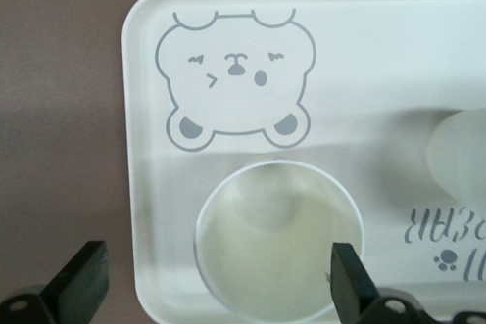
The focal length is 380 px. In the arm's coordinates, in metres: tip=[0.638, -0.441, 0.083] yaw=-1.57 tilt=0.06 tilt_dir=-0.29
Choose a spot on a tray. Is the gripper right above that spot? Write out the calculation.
Tray: at (352, 67)
Spot straight below the gripper: (224, 216)
Gap right in the image ≈ 0.084 m
Gap up in the image ≈ 0.093 m
Image right, in the arm's axes = (cos(yaw), sin(yaw)) = (cos(-1.57), sin(-1.57)) = (0.001, -1.000)
Image up, in the arm's axes = (-sin(yaw), cos(yaw)) = (1.000, 0.001)
Move = gap right × image right + gap up × image up = 0.084 × (0.001, -1.000) + 0.093 × (1.000, 0.001) = (0.093, -0.084) m
Target = tip + move = (0.638, -0.441) + (0.093, -0.084) = (0.731, -0.525) m
Distance to move = √(0.093² + (-0.084)²) = 0.125 m
Lined up (within 0.02 m)? 0.125 ≥ 0.02, so no
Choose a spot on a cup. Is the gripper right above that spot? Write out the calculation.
Cup: at (271, 220)
Spot straight below the gripper: (224, 216)
Gap right in the image ≈ 0.031 m
Gap up in the image ≈ -0.008 m
Image right, in the arm's axes = (cos(yaw), sin(yaw)) = (cos(-1.57), sin(-1.57)) = (0.001, -1.000)
Image up, in the arm's axes = (-sin(yaw), cos(yaw)) = (1.000, 0.001)
Move = gap right × image right + gap up × image up = 0.031 × (0.001, -1.000) + (-0.008) × (1.000, 0.001) = (-0.008, -0.031) m
Target = tip + move = (0.638, -0.441) + (-0.008, -0.031) = (0.630, -0.472) m
Distance to move = √((-0.008)² + (-0.031)²) = 0.032 m
Lined up (within 0.02 m)? 0.032 ≥ 0.02, so no
